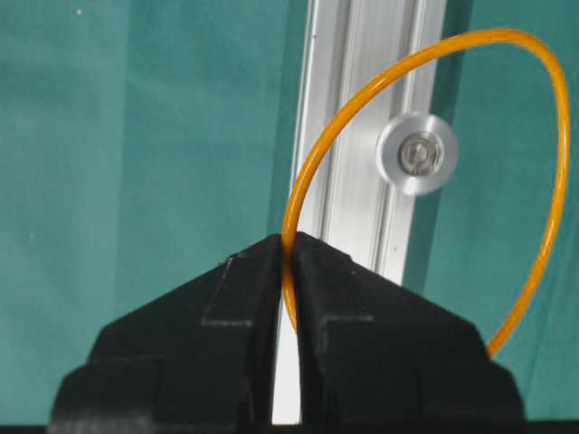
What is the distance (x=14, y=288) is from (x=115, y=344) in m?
0.27

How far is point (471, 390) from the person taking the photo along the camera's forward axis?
0.07 meters

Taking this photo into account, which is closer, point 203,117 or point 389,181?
point 389,181

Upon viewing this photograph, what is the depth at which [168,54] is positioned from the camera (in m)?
0.29

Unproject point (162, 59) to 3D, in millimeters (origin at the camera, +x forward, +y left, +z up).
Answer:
(290, 61, 83)

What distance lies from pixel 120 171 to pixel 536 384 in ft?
0.90

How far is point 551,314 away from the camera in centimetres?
34.4

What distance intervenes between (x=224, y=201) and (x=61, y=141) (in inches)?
3.44

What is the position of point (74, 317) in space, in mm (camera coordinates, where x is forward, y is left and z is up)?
(324, 117, -51)

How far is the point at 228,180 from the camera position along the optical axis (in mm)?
310

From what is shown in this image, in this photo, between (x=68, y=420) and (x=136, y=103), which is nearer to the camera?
(x=68, y=420)

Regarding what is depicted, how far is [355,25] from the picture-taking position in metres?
0.27

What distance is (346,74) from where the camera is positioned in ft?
0.90

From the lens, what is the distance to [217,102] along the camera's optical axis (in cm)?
29.8

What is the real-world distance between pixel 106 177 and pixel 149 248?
0.143 feet

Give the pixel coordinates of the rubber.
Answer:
(563,163)

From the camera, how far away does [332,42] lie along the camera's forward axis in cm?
26.9
